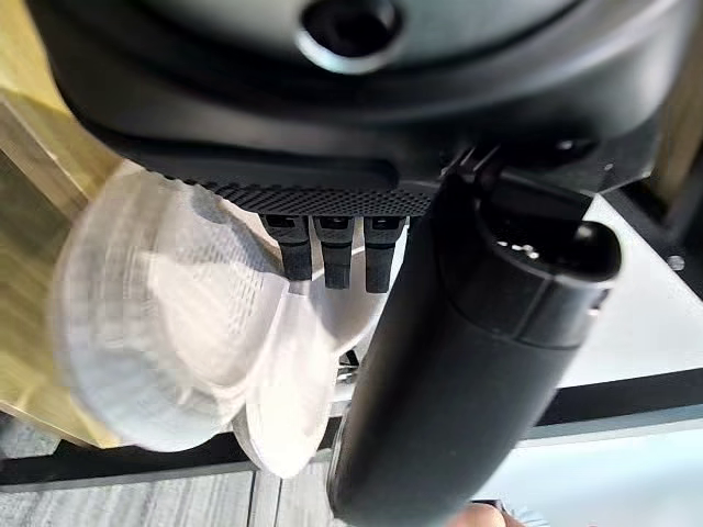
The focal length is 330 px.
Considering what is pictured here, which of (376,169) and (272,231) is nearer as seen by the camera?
(376,169)

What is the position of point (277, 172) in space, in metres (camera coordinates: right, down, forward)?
(-0.016, -0.018, 0.057)

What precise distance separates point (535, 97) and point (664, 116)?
0.35m

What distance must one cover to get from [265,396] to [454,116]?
0.15 meters

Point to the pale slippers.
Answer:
[165, 331]

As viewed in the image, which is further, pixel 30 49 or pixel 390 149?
pixel 30 49

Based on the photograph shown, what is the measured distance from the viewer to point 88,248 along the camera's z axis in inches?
3.74

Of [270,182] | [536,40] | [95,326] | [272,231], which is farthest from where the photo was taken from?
[272,231]

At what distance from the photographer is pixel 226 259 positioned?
14.2cm

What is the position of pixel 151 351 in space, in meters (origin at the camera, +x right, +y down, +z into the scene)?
(-0.066, 0.023, 0.101)

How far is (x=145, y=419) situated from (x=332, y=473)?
2.44 inches

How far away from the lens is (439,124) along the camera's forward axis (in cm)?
4.7

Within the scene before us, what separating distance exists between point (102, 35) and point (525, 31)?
5.0 cm

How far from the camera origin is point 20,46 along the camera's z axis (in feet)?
0.34

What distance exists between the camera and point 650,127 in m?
0.05

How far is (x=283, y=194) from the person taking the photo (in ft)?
0.27

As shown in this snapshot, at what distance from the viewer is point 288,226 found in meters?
0.14

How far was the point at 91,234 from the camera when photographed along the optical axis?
0.10m
